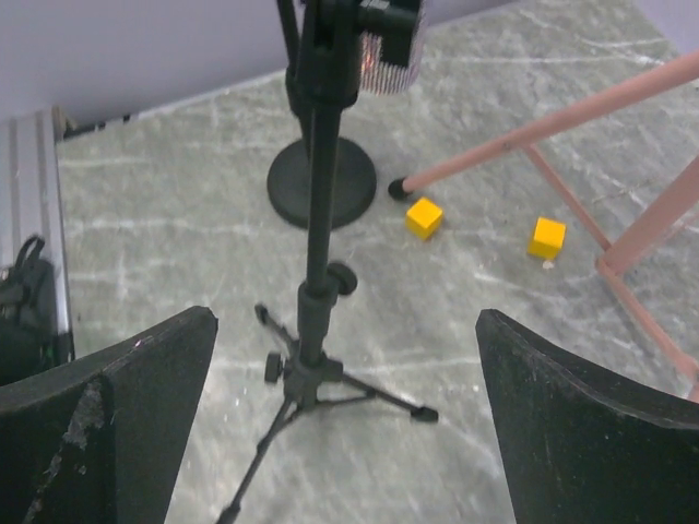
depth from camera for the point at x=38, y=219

49.0 centimetres

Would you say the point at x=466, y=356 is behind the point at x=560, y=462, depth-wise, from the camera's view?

yes

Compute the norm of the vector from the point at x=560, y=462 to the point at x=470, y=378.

32.1 centimetres

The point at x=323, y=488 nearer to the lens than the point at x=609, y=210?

yes

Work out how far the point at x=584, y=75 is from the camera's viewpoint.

52.4 centimetres

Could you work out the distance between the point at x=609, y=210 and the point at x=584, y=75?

17.6 centimetres

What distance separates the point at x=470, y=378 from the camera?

39.6 centimetres

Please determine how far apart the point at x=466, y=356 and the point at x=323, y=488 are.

15.8 centimetres

